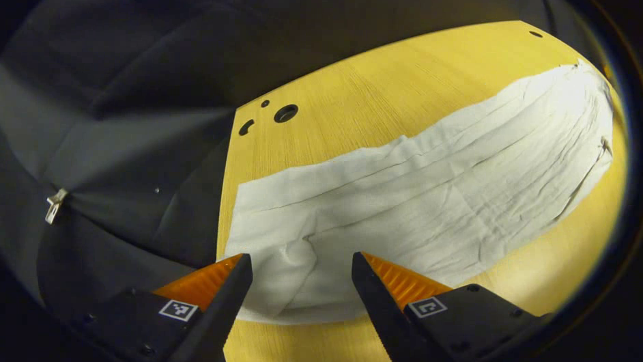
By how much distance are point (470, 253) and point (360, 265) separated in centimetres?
11.4

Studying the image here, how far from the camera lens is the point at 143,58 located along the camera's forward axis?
248 millimetres

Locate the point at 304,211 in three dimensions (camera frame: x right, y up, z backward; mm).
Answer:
(-21, -44, -272)

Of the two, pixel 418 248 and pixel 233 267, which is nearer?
pixel 233 267

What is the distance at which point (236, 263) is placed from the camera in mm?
127

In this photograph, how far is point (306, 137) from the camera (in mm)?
367

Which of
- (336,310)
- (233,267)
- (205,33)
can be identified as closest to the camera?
(233,267)

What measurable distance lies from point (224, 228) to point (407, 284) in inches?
10.90

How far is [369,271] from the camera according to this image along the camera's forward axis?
0.124 metres

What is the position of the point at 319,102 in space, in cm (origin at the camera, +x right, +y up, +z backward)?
(-0.3, 18.4, -42.4)

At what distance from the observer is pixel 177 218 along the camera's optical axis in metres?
0.500

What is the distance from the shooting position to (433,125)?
26.7 cm

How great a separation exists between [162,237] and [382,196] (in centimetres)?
56.6

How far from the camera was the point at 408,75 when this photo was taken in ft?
1.214

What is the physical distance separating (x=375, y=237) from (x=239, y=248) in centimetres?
17.4

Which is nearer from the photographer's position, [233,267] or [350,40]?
[233,267]

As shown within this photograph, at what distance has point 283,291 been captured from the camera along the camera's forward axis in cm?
20.6
